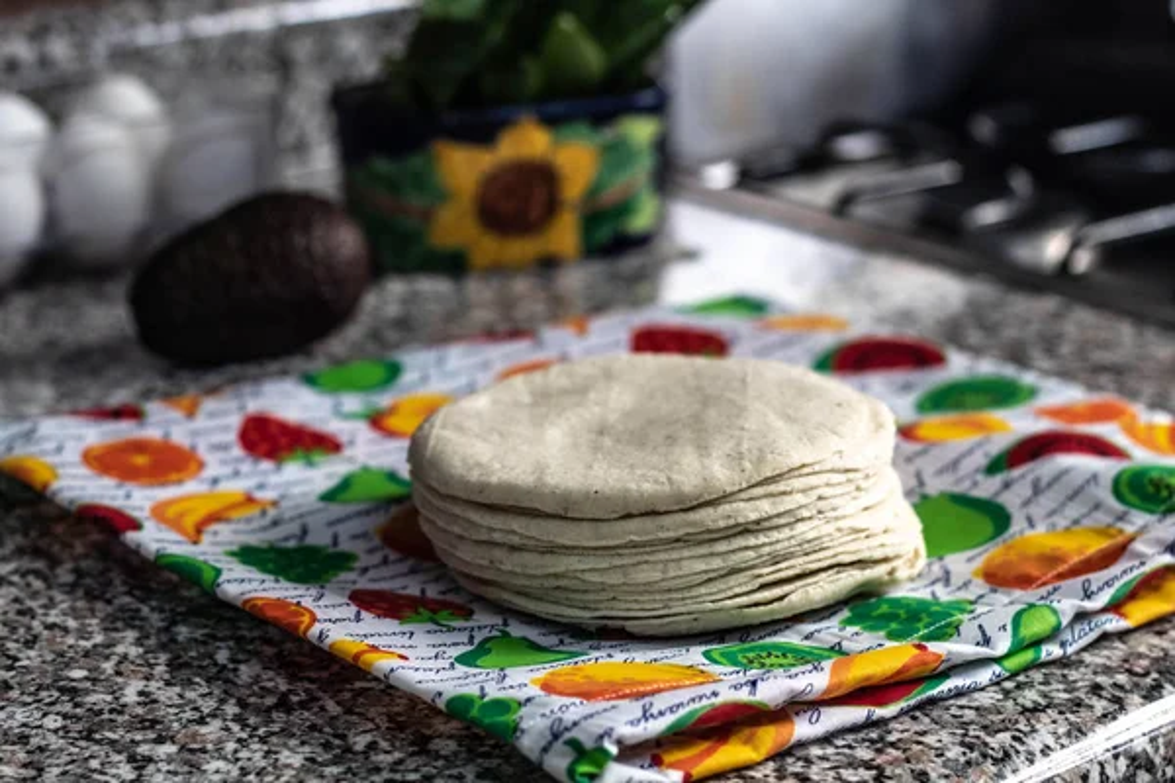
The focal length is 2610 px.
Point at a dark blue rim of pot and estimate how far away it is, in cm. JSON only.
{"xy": [465, 126], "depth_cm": 113.7}
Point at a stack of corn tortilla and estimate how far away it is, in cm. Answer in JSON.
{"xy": [664, 492], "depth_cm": 78.7}
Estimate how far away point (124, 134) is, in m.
1.156
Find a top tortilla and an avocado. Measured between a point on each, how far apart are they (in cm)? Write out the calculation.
Top tortilla: at (641, 433), depth ≈ 83.3 cm
Avocado: at (251, 282), depth ≈ 102.7 cm
Difference in the image plane ≈ 16.0 cm
Depth difference = 102.7 - 83.3 = 19.4 cm
Straight-line distance = sqrt(difference in the image plane^2 + depth difference^2) = sqrt(16.0^2 + 19.4^2) = 25.1 cm
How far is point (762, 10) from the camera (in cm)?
138.3
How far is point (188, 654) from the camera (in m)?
0.813
